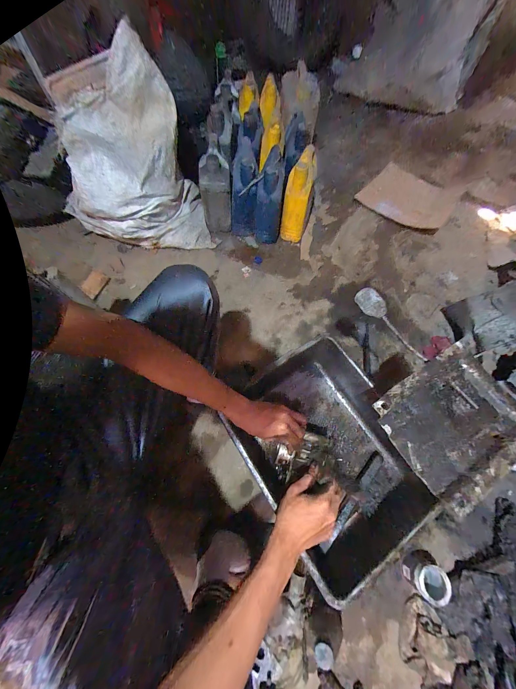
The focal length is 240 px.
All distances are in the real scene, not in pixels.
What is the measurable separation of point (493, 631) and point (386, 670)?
10.83 inches

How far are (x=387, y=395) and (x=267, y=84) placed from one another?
114.7 cm

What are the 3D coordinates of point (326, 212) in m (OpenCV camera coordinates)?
(0.318, -0.613, 1.099)

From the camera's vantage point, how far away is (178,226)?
93.2 centimetres

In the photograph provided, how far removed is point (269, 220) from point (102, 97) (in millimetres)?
611

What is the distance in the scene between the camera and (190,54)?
2.498 feet

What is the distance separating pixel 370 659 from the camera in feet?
1.824

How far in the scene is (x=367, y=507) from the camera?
0.500 meters

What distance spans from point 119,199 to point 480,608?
58.12 inches

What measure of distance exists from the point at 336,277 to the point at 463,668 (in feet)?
3.627

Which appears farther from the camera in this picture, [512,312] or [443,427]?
[512,312]

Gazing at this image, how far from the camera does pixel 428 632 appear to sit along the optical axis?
0.553 metres

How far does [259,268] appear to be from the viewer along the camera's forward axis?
97.2cm

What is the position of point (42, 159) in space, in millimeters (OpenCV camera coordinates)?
(-717, -616, 789)

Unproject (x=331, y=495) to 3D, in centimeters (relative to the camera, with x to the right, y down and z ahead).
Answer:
(10.7, 22.2, 34.7)

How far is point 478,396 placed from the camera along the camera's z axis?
39.8 cm

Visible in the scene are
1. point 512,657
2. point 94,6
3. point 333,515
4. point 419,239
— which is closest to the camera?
point 333,515

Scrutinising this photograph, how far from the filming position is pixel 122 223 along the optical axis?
2.668 feet

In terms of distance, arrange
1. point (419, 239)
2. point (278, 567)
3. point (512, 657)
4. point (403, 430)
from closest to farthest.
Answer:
point (278, 567), point (403, 430), point (512, 657), point (419, 239)

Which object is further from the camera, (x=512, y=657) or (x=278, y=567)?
(x=512, y=657)

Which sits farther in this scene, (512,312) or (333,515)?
(512,312)

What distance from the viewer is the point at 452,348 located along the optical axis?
0.411 metres

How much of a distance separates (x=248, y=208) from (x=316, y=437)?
2.824 feet
